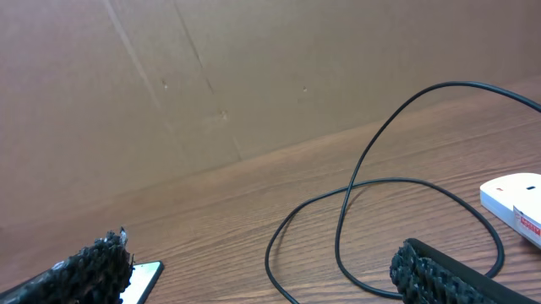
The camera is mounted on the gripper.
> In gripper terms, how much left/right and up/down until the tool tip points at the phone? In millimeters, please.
left 179, down 258
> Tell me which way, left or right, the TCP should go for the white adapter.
right
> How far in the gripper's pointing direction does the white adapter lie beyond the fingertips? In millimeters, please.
167
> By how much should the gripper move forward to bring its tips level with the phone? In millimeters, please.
219
